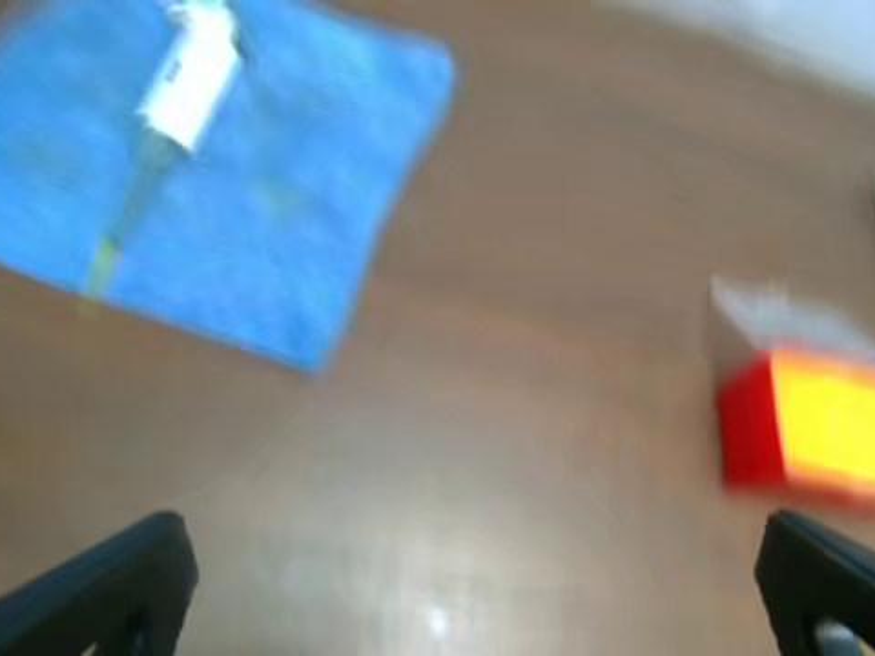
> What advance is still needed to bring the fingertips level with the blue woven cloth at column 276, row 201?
32.6 centimeters
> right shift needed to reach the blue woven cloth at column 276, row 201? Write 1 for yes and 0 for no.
0
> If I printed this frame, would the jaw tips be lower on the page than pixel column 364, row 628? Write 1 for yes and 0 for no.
0
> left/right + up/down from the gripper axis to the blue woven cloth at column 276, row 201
left by 15.0 centimeters; down by 2.9 centimeters
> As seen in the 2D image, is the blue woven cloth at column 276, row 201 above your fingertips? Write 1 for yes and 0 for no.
1
